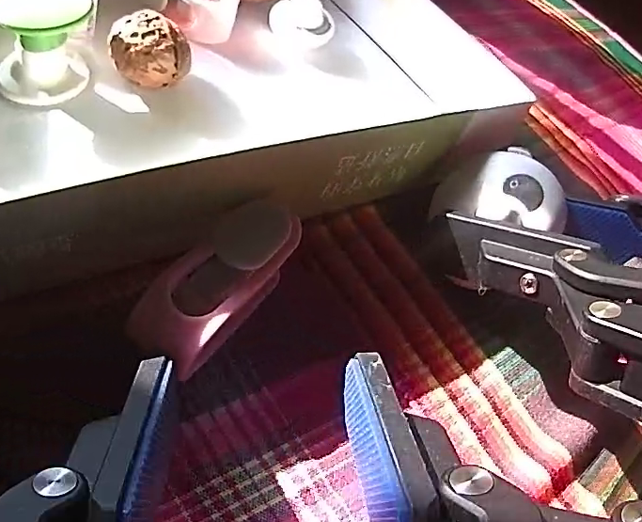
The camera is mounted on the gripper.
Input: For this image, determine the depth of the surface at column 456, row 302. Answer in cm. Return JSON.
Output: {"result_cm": 17.5}
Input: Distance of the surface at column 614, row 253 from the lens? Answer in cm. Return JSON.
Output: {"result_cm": 16.4}
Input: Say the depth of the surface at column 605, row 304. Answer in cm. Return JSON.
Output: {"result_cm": 11.0}
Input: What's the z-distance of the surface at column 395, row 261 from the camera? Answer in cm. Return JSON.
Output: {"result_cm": 17.7}
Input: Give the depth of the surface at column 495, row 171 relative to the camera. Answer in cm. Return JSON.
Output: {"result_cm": 16.8}
